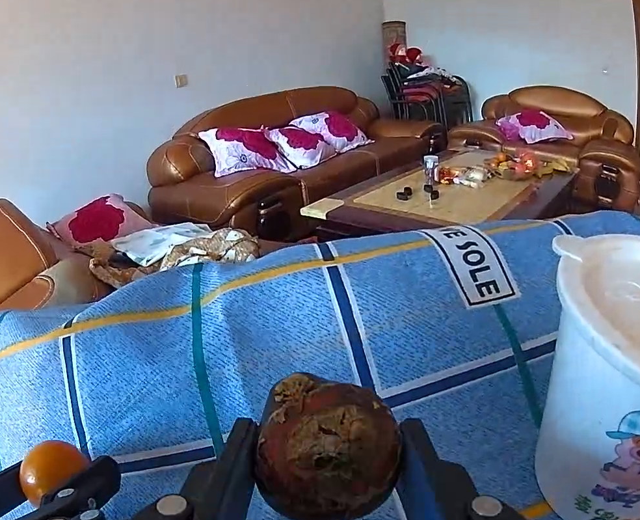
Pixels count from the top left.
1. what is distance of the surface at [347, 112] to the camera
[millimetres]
3129
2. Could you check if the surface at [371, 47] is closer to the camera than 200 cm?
no
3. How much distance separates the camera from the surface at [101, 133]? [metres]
2.107
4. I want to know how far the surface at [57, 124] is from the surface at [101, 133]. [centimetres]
30.1
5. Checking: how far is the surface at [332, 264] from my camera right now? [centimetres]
20.9
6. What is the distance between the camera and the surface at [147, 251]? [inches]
48.9
